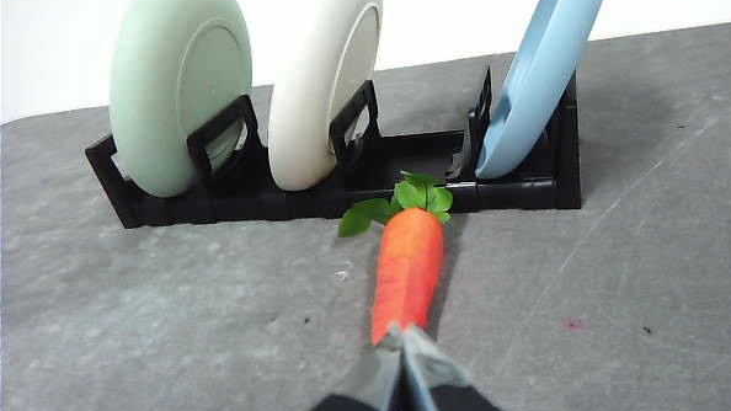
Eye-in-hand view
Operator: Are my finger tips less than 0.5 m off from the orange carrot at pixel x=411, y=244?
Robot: Yes
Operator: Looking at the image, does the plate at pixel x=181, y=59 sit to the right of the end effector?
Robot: No
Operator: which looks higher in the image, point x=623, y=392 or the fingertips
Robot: The fingertips
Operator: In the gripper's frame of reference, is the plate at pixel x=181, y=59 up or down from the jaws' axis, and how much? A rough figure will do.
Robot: Up 0.04 m
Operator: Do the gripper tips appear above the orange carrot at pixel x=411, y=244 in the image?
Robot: No
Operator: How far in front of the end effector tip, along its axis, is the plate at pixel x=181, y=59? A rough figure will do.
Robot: 0.32 m
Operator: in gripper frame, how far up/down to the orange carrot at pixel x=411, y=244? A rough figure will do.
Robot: Down 0.05 m
